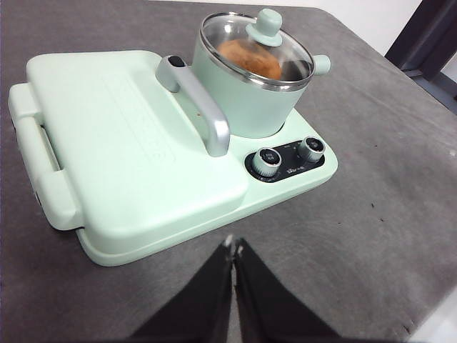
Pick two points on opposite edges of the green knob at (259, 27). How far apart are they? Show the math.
Real size ≈ 4.3 cm
Edges: (246, 27), (280, 27)
Size in pixels = 280 − 246 = 34 px
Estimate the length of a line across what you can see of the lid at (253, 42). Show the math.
Real size ≈ 15.4 cm
Edges: (205, 19), (313, 72)
Size in pixels = √((313 − 205)² + (72 − 19)²) = 120 px
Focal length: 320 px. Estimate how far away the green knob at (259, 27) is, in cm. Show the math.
Depth = focal length × real size / size in pixels = 320 × 4.3 / 34 = 40.5 cm
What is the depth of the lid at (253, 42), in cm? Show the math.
Depth = focal length × real size / size in pixels = 320 × 15.4 / 120 = 41.1 cm
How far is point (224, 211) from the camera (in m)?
0.337
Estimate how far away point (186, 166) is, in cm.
32.7
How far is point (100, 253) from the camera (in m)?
0.279
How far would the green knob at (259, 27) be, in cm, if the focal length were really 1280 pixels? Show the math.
Depth = focal length × real size / size in pixels = 1280 × 4.3 / 34 = 161.9 cm
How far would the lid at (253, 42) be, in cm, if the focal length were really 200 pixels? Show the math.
Depth = focal length × real size / size in pixels = 200 × 15.4 / 120 = 25.7 cm
